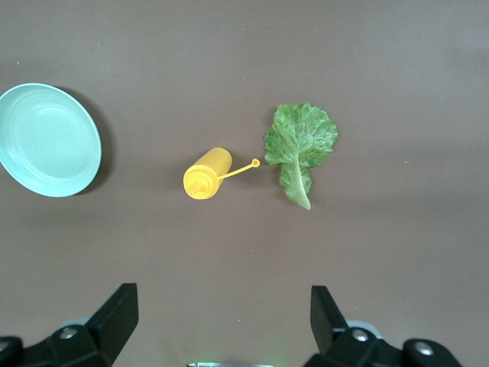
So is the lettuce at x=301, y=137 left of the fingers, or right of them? Right!
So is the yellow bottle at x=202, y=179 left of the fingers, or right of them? Left!
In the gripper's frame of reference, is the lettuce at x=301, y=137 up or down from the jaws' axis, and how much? You'd move 3.9 in up.
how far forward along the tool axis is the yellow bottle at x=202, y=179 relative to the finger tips Estimated 8.5 in.
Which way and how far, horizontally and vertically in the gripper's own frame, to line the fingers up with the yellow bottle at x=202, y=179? It's 1.6 in left and 1.7 in up.
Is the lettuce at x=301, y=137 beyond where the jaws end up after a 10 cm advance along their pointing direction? Yep.
